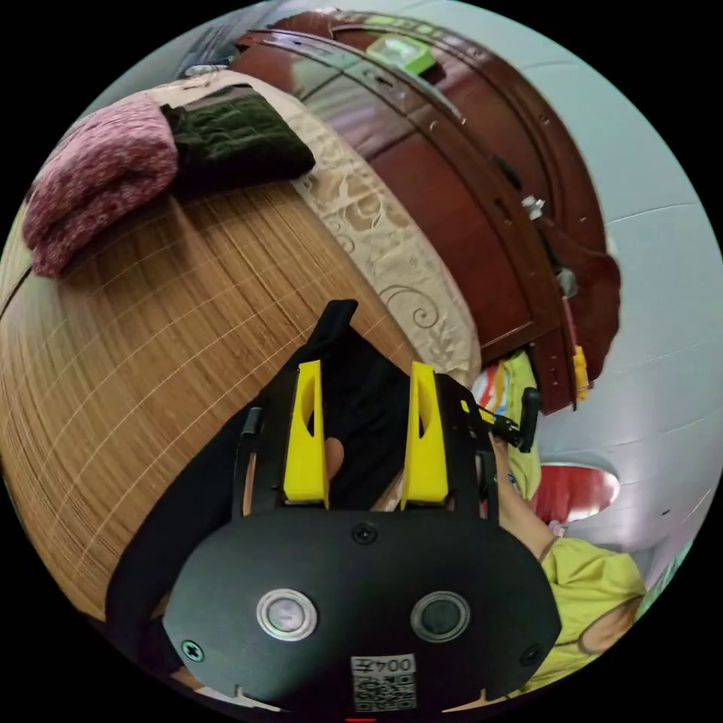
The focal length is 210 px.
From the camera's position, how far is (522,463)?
0.524 m

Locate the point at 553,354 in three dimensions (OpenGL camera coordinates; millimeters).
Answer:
(609, 44, -516)

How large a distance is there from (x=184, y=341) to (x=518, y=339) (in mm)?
759

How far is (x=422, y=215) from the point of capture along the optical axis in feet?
1.454

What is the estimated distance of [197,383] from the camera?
22.6 cm

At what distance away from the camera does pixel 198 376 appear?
0.228m

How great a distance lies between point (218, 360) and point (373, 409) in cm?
25.6

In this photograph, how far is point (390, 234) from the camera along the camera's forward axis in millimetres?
434

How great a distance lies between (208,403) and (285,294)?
0.678ft

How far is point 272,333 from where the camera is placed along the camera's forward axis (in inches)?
11.94

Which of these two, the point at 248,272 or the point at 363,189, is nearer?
the point at 248,272

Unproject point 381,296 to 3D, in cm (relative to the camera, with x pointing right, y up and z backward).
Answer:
(4.0, 16.0, -45.7)

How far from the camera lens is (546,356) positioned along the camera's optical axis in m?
0.530

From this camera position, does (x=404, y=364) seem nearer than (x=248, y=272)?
No

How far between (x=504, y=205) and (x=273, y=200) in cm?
53.9

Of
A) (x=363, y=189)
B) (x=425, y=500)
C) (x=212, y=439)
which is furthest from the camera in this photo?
(x=363, y=189)

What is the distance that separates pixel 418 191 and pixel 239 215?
1.371 ft

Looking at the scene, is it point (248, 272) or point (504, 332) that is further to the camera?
point (504, 332)

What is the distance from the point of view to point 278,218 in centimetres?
33.2

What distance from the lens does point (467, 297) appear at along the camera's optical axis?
521mm

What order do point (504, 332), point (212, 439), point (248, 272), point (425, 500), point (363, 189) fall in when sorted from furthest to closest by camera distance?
point (504, 332) → point (363, 189) → point (248, 272) → point (212, 439) → point (425, 500)

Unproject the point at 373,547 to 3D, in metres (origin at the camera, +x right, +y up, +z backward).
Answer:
(0.003, -0.046, -0.043)

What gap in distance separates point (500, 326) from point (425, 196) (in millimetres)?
405
